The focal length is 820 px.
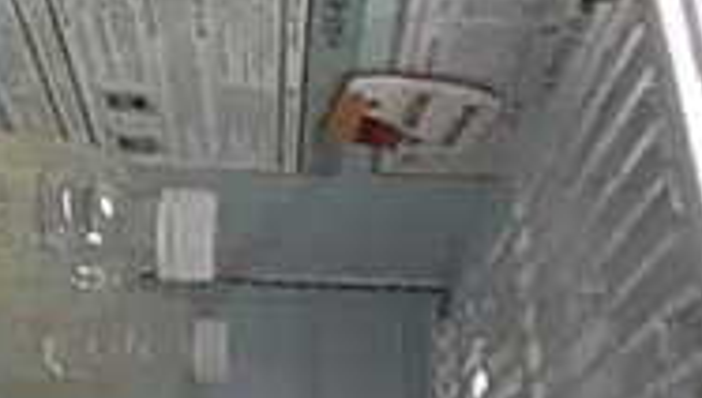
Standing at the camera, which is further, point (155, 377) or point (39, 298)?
point (155, 377)

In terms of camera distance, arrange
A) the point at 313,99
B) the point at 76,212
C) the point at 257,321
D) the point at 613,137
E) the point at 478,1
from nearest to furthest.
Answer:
the point at 76,212 < the point at 613,137 < the point at 478,1 < the point at 313,99 < the point at 257,321

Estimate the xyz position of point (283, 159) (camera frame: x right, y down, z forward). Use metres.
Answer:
(-0.035, -0.019, 0.409)

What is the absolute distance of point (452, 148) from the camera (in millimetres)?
395

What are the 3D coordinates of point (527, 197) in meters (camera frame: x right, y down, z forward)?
(0.073, 0.000, 0.367)

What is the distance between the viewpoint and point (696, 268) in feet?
0.659

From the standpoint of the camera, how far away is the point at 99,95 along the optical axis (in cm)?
36.2

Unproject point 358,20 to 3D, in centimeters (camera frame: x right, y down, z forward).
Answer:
(0.1, -6.9, 32.6)

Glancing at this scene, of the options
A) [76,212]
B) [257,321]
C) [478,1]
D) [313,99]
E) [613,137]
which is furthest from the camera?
[257,321]

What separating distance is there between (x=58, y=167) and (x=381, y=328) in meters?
0.346

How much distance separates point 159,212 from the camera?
26.3cm

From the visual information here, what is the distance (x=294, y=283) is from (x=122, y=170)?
286 mm

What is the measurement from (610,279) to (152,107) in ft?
0.688

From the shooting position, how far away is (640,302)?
24.9 centimetres

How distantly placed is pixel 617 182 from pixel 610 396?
67 millimetres

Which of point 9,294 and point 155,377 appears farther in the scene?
point 155,377

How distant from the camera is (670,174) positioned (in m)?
0.216

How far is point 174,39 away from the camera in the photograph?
1.091ft

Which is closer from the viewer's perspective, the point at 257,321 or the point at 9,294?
the point at 9,294

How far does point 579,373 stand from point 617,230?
0.057 metres

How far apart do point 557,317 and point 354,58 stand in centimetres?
13.0

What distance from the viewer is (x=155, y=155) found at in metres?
0.405

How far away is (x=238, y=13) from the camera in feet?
1.053
